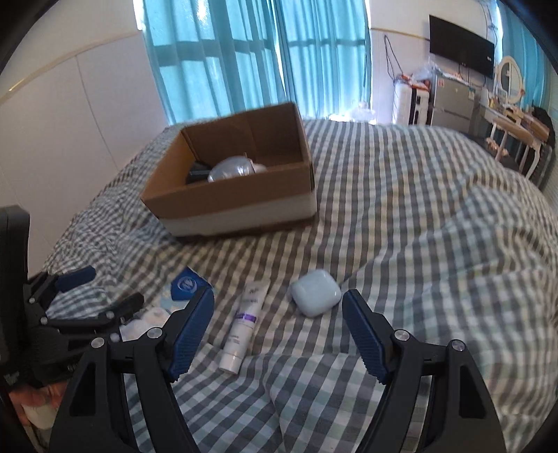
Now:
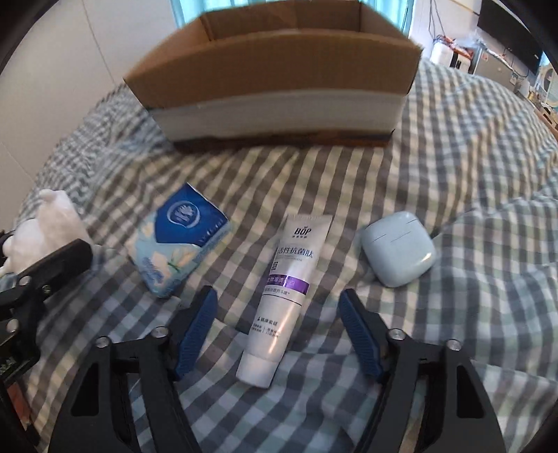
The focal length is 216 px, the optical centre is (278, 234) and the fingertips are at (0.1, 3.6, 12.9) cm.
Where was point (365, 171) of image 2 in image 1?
[296, 247]
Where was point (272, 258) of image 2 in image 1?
[238, 306]
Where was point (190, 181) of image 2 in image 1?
[189, 264]
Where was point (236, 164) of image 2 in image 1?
[216, 252]
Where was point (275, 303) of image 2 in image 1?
[238, 327]
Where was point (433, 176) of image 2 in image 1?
[345, 239]
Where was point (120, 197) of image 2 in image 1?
[143, 273]
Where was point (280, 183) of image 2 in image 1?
[243, 262]
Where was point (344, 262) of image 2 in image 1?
[279, 305]
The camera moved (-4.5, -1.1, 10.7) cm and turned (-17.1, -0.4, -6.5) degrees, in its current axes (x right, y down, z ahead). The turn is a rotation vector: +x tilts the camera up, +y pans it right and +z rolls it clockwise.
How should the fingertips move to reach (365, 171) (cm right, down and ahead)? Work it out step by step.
In image 1: (296, 247)
Lens distortion: too large to triangulate
Depth by eye ≈ 16.8 cm
Right of the camera ≈ 7.4 cm
Down from the camera ≈ -5.3 cm
From the fingertips = (right, down, depth) - fingertips = (7.4, -5.3, 16.8) - (0.1, 3.6, 12.9) = (7.3, -8.9, 3.9) cm
Between the fingers? no
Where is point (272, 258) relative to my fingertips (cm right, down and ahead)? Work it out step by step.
In image 1: (238, 306)
Lens distortion: too large to triangulate
Depth by eye ≈ 14.5 cm
Right of the camera = (x - centre x) × depth / focal length = (272 - 278) × 14.5 / 216 = -0.4 cm
Down from the camera = (y - centre y) × depth / focal length = (258 - 234) × 14.5 / 216 = 1.6 cm
From the fingertips = (right, down, depth) - fingertips = (-0.4, 1.6, 14.5) - (0.1, 3.6, 12.9) = (-0.5, -2.0, 1.6) cm
Between the fingers? no
